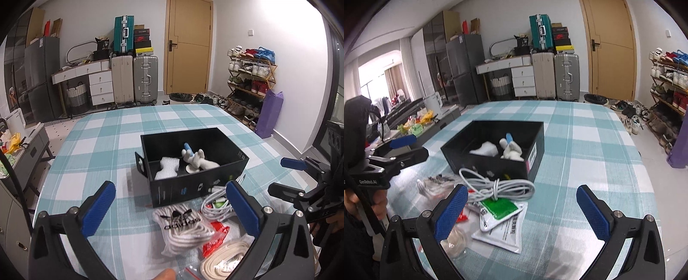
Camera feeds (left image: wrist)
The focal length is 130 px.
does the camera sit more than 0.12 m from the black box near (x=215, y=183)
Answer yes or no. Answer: Yes
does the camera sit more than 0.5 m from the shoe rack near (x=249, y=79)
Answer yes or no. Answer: Yes
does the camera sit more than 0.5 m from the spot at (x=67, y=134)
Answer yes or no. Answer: Yes
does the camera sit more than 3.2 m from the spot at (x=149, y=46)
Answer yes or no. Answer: No
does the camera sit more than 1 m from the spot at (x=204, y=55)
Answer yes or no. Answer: Yes
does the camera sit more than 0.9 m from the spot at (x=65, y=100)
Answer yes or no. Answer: Yes
